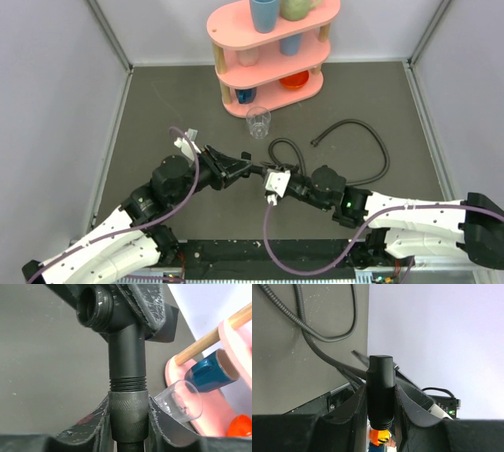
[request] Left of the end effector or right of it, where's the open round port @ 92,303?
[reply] left
